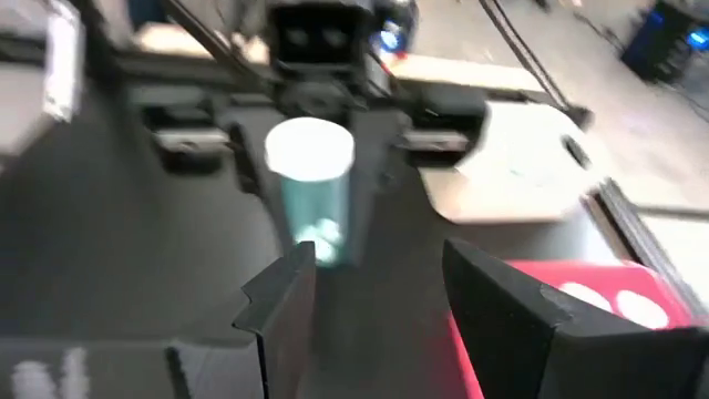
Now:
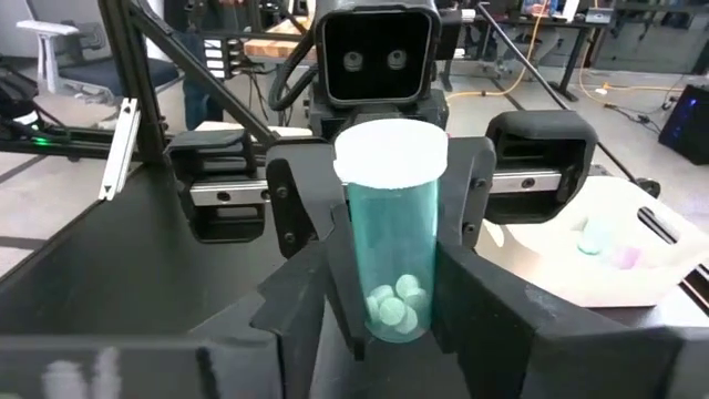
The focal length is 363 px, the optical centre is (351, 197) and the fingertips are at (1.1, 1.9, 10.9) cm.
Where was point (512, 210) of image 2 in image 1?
[431, 157]
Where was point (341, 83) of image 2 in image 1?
[288, 52]
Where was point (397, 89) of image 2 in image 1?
[336, 58]
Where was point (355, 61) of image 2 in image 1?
[300, 37]
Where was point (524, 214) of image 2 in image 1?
[438, 161]
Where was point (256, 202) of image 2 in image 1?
[217, 148]
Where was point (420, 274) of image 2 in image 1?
[337, 222]
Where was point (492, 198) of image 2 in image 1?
[416, 148]
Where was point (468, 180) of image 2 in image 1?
[385, 147]
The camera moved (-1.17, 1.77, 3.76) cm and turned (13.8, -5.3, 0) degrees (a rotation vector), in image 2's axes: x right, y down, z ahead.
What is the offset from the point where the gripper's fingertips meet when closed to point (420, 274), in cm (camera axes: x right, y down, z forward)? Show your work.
Same point in image 1: (337, 222)
Lens distortion: small
Without the rotation = (337, 222) rotated by (-13.8, 5.3, 0) degrees = (371, 313)
Parallax in x = 371 - 420 = -49 px
Pixels from centre = 371 - 351 = 20 px
Depth = (focal length · move right - pixels from centre · move ahead) / parallax = (363 · (-1.17) - 20 · 3.76) / (-49) = (-424.71 - 75.2) / (-49) = -499.91 / (-49) = 10.2 cm
Right of the camera = (x - centre x) · depth / focal length = (420 - 351) · 10.2 / 363 = 1.9 cm
Down from the camera = (y - centre y) · depth / focal length = (274 - 197) · 10.2 / 363 = 2.2 cm
Offset = (right, down, depth) - fingertips = (1.9, 2.2, 10.2) - (1.1, 1.9, 10.9) = (0.8, 0.3, -0.7) cm
Would the fingertips close on that exact spot? yes
